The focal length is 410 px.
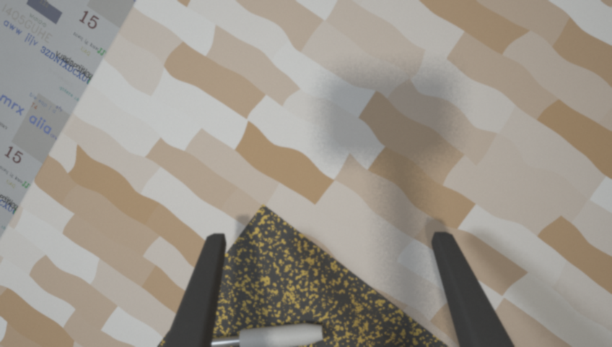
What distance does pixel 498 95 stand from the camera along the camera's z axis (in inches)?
6.36

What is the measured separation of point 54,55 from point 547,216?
0.920 metres

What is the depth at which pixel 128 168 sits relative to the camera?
0.593 ft

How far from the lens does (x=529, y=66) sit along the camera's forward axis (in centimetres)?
15.9

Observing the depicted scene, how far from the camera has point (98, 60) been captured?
2.650 ft

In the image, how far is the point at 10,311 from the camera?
0.633 ft

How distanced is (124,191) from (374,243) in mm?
111

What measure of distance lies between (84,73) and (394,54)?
2.681 ft

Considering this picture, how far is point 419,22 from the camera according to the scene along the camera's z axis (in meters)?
0.163

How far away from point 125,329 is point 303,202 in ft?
0.331

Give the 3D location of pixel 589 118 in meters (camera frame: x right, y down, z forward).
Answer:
(0.110, -0.021, 0.159)

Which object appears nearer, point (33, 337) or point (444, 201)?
point (444, 201)

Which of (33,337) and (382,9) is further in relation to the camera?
(33,337)

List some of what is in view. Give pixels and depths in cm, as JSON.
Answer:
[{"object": "plug", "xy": [273, 336], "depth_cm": 17.1}]

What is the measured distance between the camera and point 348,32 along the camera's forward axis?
166mm

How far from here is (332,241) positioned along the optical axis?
0.569ft

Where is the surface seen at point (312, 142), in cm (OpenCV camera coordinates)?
(0.3, -1.3, 17.1)
